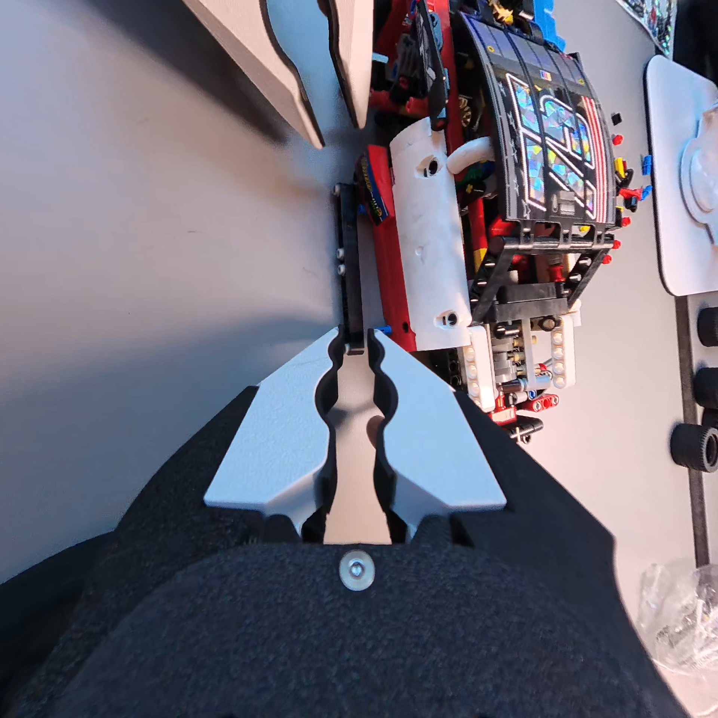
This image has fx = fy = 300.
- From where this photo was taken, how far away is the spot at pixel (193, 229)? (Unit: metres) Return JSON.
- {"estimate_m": 0.129}
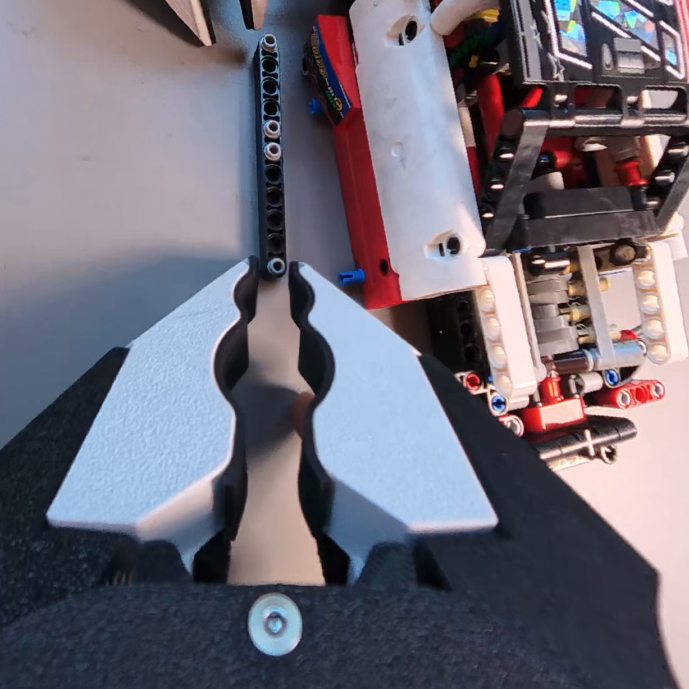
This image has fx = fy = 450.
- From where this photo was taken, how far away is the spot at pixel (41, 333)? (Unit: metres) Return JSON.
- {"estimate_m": 0.123}
